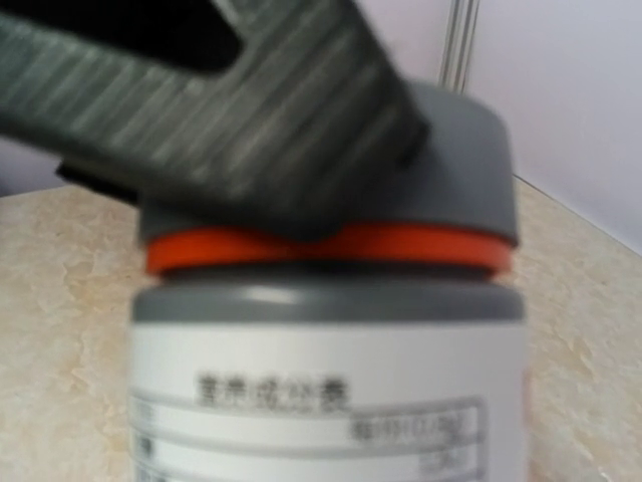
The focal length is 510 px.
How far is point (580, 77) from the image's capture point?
1.987ft

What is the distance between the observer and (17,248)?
0.466 meters

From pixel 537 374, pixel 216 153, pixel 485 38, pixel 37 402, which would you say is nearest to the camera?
pixel 216 153

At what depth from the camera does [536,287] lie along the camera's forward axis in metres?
0.472

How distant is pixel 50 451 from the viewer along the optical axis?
0.287 m

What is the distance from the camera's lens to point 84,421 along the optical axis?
31.0 cm

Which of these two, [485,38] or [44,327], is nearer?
[44,327]

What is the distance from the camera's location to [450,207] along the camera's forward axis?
4.7cm

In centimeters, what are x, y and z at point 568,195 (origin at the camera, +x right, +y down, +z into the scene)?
(34.8, -6.3, 66.1)

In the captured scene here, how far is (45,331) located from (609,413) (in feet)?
1.446

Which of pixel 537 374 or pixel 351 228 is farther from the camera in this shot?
pixel 537 374

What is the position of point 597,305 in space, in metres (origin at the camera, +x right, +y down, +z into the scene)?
(0.270, 0.062, 0.452)

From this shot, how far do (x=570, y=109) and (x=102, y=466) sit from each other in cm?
66.4

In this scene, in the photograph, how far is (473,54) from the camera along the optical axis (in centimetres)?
77.9

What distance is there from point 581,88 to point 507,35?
15.8cm

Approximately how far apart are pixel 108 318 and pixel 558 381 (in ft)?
1.185

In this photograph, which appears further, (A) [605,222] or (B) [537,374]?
(A) [605,222]

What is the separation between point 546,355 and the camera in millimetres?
393

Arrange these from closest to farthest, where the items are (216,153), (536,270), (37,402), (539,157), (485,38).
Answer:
(216,153)
(37,402)
(536,270)
(539,157)
(485,38)

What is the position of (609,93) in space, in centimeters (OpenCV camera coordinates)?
(36.6, -18.4, 57.2)

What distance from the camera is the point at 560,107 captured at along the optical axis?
25.41 inches

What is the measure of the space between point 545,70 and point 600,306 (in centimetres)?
36.6
